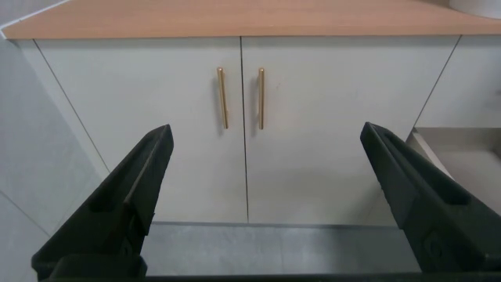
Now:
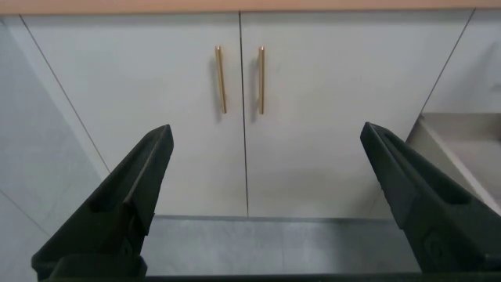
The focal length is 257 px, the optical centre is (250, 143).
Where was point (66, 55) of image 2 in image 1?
[75, 74]
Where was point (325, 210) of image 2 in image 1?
[323, 216]
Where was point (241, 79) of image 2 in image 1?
[242, 96]
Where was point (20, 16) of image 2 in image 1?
[34, 40]
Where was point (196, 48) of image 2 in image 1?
[199, 68]
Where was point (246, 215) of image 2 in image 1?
[247, 219]
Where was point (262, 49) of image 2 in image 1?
[262, 70]
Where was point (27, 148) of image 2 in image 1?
[38, 162]
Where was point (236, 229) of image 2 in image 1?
[236, 234]
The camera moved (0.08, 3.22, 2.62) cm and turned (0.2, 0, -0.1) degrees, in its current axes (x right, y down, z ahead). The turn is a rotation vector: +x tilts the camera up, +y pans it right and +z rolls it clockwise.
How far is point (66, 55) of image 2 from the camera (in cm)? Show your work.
Match in image 1: (75, 74)
Lens distortion: small
Without the rotation = (75, 74) rotated by (-0.2, 0, 0.1) degrees = (75, 75)
Shift in y = 75 - 55 = 20 px
Pixels from centre = 75 - 143 = -68 px
Depth = (focal length × move down - pixels from centre × move ahead) / shift = (257 × 3.22 - (-68) × 2.62) / 20 = (827.54 - (-178.16)) / 20 = 1005.7 / 20 = 50.3 cm
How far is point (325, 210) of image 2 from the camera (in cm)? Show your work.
Match in image 1: (323, 216)
Lens distortion: small
Without the rotation = (323, 216) rotated by (-0.2, 0, 0.1) degrees = (323, 217)
Shift in y = 217 - 210 = 7 px, too small to triangulate
Depth by eye ≈ 83.6 cm
